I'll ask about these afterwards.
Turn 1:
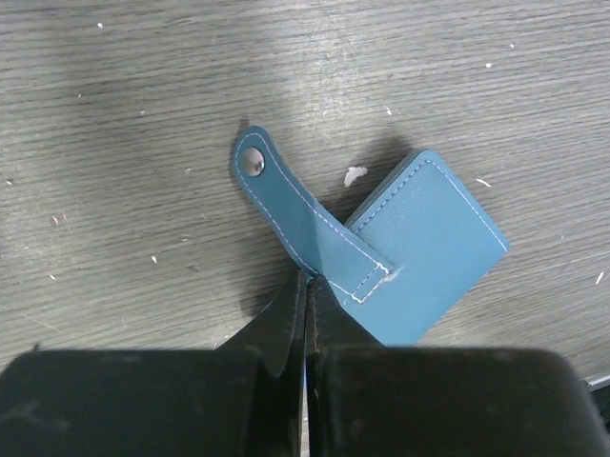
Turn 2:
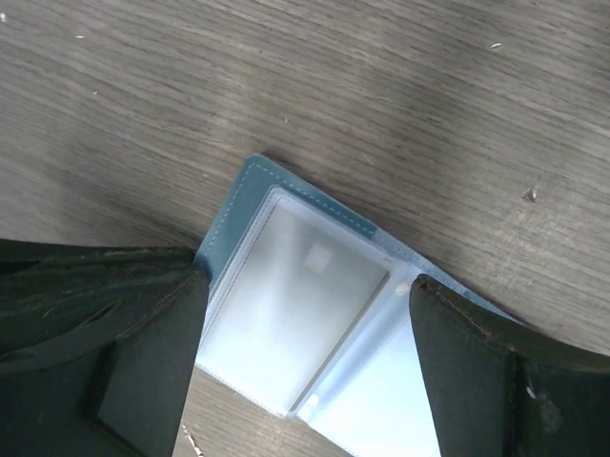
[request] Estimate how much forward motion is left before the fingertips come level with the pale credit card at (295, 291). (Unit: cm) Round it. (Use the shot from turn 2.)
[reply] Something like 1 cm.
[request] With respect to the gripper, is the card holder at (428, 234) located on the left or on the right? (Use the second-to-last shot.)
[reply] Going by the photo, right.
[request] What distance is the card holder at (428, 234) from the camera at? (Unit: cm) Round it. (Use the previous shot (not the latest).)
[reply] Maybe 16 cm.
